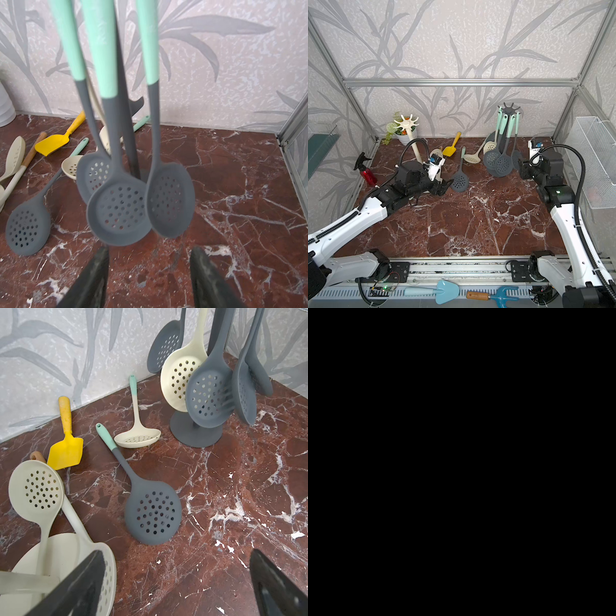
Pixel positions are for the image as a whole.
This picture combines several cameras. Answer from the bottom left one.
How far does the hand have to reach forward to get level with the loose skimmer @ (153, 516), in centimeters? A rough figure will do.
16 centimeters.
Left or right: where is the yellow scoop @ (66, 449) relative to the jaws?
Left.
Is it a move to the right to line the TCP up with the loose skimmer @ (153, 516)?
Nope.
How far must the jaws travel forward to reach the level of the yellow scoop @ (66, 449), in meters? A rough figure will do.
0.29 meters.
